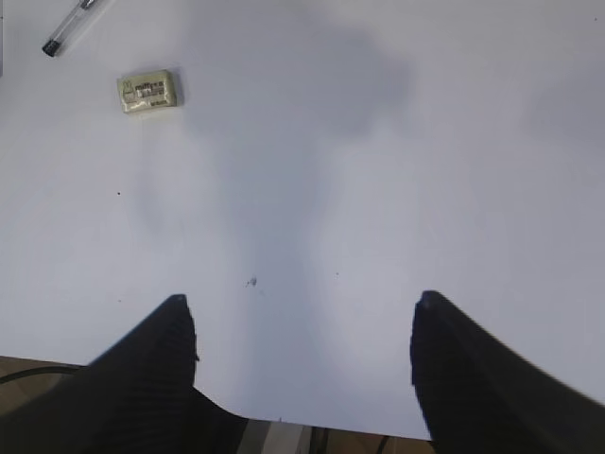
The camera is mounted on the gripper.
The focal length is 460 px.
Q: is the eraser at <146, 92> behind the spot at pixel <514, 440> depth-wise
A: Yes.
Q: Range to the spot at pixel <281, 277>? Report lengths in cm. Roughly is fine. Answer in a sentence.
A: The spot at pixel <281, 277> has a depth from the camera of 31cm.
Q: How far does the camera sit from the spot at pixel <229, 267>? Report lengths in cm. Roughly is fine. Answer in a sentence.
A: Along the camera's viewing axis, the spot at pixel <229, 267> is 31cm out.
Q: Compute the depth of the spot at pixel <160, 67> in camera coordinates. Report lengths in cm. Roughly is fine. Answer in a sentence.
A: The camera is separated from the spot at pixel <160, 67> by 30cm.
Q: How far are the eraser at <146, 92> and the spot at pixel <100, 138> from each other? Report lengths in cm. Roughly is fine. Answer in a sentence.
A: Measured in 3D, the distance from the eraser at <146, 92> to the spot at pixel <100, 138> is 5cm.
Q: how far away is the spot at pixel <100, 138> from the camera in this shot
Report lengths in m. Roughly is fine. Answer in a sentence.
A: The distance between the lens and the spot at pixel <100, 138> is 0.31m.
